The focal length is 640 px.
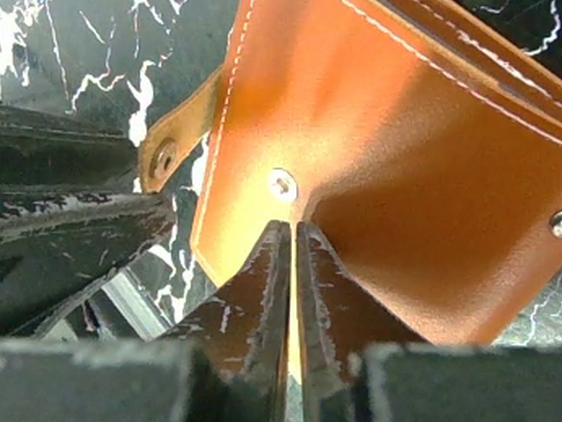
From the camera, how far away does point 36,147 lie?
119 mm

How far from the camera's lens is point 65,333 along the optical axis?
0.29 metres

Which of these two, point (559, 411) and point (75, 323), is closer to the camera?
point (559, 411)

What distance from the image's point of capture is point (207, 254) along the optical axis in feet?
0.61

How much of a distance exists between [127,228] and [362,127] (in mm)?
49

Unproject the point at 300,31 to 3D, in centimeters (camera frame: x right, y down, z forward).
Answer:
(0.4, -3.6, 12.5)

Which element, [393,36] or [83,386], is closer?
[83,386]

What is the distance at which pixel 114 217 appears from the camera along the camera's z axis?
119mm

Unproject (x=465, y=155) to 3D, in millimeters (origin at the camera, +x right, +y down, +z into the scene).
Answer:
(33, -10, 111)

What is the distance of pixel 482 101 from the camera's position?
4.11 inches

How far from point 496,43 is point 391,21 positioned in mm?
20

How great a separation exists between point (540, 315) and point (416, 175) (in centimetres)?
4.2

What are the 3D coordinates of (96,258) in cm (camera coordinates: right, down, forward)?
(-3.5, 0.9, 12.4)

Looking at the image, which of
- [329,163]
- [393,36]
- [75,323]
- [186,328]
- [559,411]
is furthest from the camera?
[75,323]

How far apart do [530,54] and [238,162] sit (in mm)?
73

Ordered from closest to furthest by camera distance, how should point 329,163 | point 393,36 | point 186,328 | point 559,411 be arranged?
point 559,411
point 186,328
point 393,36
point 329,163

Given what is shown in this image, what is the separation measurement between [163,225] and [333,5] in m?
0.06

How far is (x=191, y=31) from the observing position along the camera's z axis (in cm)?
17.7

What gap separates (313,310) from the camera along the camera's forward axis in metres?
0.09

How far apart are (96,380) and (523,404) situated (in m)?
0.02

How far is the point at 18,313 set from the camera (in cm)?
11.9

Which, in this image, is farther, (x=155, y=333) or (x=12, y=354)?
(x=155, y=333)

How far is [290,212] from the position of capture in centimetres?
15.0
